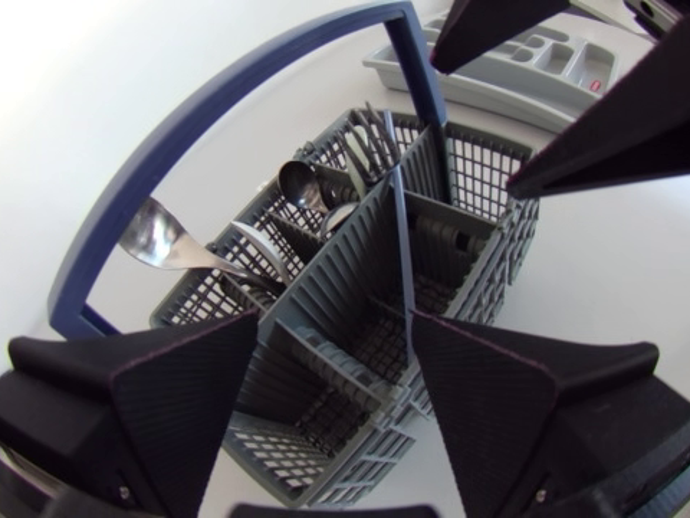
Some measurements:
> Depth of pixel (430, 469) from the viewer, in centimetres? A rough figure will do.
19 cm
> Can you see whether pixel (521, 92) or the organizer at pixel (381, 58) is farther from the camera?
the organizer at pixel (381, 58)
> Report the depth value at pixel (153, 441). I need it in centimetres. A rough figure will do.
5 cm
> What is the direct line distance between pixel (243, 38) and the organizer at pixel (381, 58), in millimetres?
306 mm
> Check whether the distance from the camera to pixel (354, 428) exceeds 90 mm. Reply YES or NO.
YES
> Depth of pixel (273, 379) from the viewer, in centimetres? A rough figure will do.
17 cm
